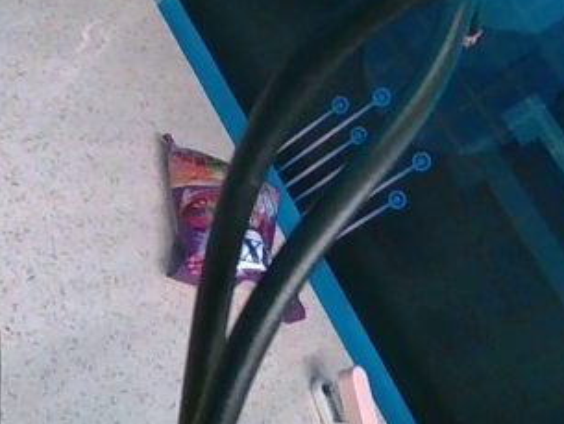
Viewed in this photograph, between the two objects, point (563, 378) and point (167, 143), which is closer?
point (167, 143)

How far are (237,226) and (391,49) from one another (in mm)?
669

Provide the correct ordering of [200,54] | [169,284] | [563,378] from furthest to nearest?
[200,54], [563,378], [169,284]

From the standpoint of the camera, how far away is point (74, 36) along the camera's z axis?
60.0 cm

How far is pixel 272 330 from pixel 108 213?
470 mm

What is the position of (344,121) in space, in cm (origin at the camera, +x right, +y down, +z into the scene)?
(6.0, -9.0, 73.5)

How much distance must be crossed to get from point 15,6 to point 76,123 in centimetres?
11.3

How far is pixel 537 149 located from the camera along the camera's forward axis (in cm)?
65.3

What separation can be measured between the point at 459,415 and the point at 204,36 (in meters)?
0.475

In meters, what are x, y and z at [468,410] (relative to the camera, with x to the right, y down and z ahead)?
(0.170, 0.183, 0.697)

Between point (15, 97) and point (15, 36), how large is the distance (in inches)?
2.66

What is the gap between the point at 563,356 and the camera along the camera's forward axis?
0.656 meters

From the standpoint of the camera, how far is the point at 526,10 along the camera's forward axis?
64.9 centimetres

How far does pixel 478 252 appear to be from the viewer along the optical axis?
0.683 m

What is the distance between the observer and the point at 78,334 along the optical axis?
1.422ft

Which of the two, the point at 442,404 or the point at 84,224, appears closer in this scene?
the point at 84,224

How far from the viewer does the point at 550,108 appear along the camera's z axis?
646 millimetres

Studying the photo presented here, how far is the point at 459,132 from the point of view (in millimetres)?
683

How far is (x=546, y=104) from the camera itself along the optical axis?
64.8 cm

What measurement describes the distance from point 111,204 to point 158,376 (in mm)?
135

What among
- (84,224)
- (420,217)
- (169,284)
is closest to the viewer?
(84,224)

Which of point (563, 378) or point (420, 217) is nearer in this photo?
point (563, 378)

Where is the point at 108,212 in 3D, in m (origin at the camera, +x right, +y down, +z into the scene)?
(-0.127, 0.000, 0.516)
